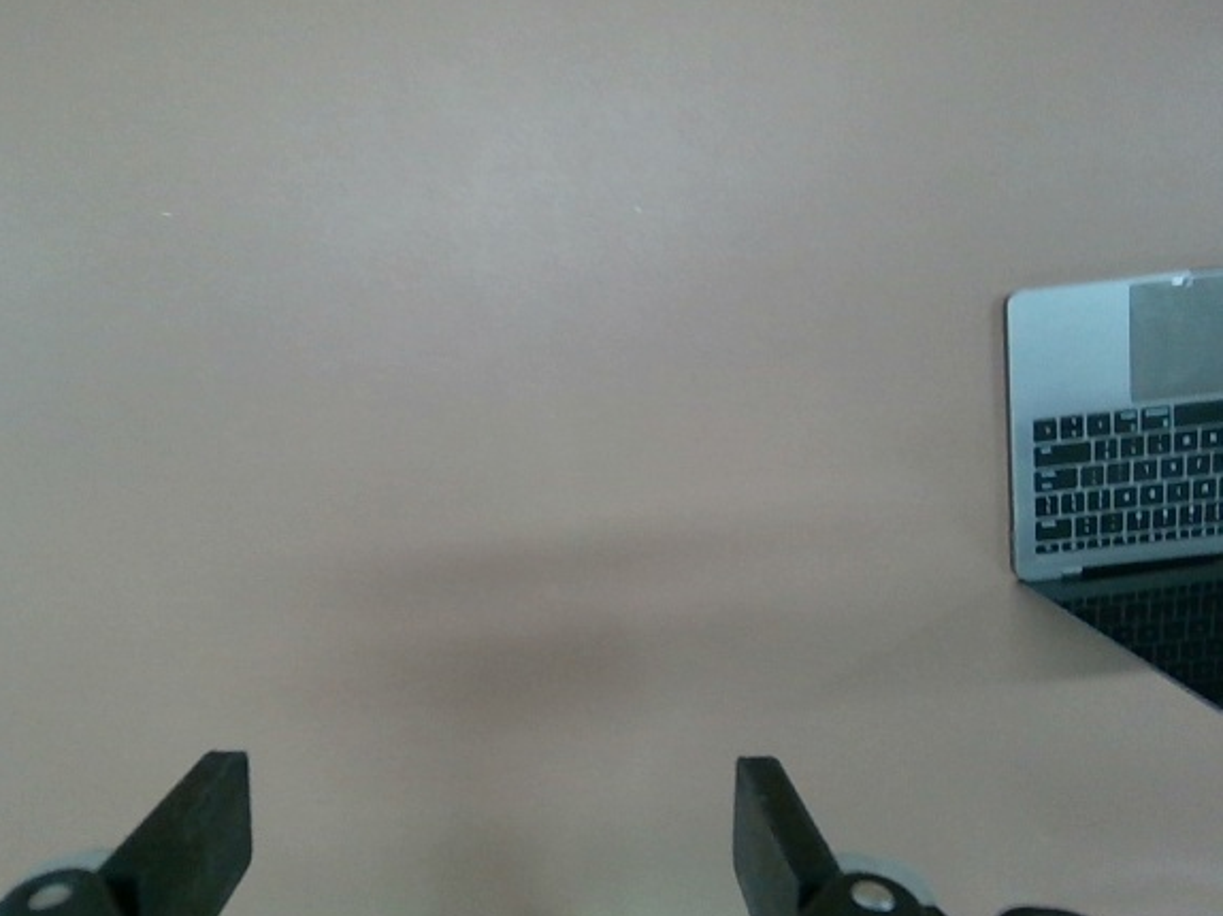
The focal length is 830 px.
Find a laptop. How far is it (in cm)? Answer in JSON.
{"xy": [1111, 361], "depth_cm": 57.7}
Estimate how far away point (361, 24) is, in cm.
55.4
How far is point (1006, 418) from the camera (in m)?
0.589
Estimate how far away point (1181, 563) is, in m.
0.599
